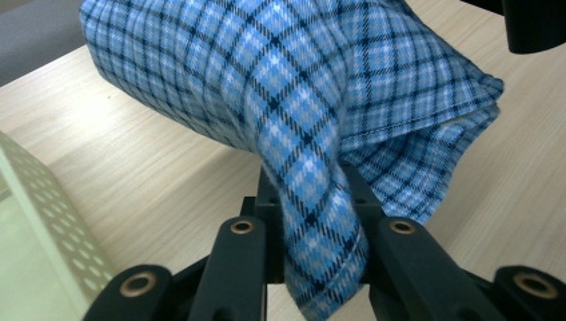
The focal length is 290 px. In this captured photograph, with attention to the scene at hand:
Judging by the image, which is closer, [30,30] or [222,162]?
[222,162]

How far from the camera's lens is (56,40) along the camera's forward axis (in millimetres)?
1581

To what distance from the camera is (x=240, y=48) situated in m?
0.068

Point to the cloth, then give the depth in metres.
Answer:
(294, 100), 0.066 metres

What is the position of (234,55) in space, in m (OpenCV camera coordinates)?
(-0.012, -0.025, 0.070)

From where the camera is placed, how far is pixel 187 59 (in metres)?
0.079

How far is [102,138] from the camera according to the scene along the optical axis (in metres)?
0.278

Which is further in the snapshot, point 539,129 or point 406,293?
point 539,129

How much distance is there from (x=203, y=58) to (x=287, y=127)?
0.031 meters

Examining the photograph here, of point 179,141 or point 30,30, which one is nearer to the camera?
point 179,141

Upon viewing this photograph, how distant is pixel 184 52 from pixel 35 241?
0.239m

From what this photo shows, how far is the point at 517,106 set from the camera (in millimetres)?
272

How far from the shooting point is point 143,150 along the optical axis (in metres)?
0.267

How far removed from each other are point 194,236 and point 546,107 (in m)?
0.335

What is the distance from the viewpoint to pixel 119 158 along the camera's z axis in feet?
0.866

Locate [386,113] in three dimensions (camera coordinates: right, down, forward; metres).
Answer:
(0.032, -0.015, 0.090)

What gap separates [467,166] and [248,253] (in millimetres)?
240

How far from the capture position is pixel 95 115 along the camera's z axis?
29.5cm
